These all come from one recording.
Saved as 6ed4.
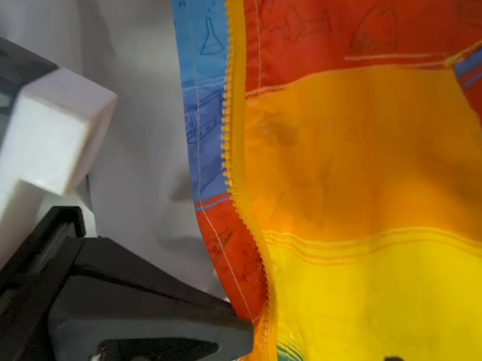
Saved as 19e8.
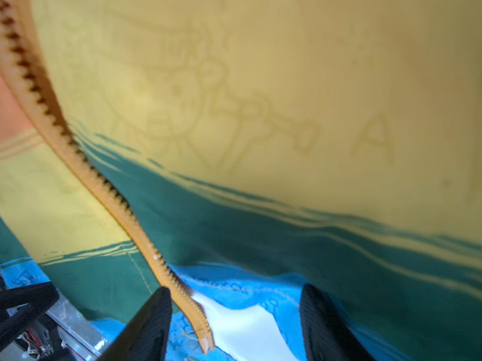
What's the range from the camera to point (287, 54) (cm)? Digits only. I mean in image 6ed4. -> 12.8
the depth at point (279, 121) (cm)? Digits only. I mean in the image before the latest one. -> 13.7
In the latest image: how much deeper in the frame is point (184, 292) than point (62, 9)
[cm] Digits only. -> 7.0
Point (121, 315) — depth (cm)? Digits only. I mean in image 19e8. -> 14.4
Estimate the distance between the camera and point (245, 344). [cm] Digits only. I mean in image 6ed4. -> 15.5
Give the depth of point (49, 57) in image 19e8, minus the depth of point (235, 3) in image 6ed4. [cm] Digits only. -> -7.1
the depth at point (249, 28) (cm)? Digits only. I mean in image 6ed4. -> 13.2
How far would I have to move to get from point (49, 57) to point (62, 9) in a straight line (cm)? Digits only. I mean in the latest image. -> 1.4
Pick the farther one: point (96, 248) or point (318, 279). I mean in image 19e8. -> point (96, 248)
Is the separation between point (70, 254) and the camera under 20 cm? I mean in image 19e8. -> Yes
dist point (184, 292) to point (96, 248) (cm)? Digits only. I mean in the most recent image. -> 5.2
